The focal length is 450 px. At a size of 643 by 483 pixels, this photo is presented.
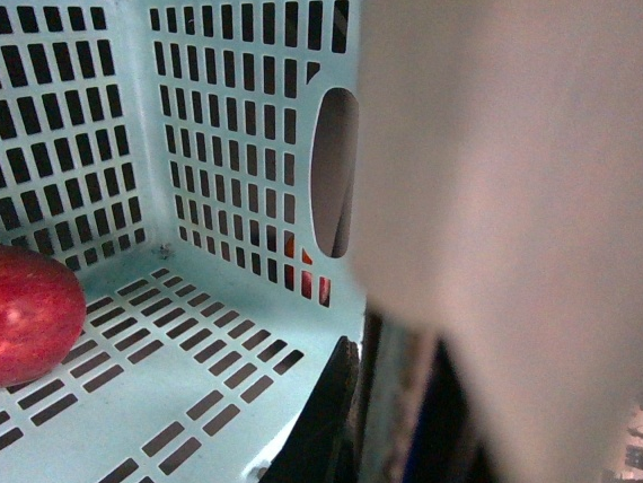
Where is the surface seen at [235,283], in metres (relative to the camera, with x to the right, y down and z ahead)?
(-0.065, 0.032, 0.338)

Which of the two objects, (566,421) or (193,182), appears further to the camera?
(193,182)

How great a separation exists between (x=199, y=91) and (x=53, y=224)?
128 millimetres

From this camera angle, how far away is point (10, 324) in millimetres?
228

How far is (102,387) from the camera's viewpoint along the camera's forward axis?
26.3cm

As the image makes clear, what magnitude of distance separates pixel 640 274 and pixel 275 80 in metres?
0.21

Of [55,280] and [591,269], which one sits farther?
[55,280]

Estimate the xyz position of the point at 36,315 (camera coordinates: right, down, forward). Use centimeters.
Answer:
(-15.1, 3.9, 23.9)

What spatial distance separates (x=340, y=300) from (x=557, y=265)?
21.4 centimetres

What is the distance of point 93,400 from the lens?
0.26 m

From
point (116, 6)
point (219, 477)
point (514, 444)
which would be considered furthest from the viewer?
point (116, 6)

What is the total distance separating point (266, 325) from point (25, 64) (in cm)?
21.1

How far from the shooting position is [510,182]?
0.08 m

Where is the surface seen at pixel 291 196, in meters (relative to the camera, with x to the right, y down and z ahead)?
(-0.018, -0.027, 0.280)

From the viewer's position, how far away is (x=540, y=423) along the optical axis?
0.278 ft

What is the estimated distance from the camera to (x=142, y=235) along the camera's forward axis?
1.165 ft

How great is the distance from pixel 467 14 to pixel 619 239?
5.3 centimetres

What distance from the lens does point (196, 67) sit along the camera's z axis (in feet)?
0.92

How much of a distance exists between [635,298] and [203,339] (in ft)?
0.84

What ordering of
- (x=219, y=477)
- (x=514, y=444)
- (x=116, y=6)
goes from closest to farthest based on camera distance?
(x=514, y=444), (x=219, y=477), (x=116, y=6)

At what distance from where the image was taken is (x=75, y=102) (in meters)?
0.28

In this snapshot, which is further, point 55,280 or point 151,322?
point 151,322

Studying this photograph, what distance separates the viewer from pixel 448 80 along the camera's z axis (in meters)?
0.08
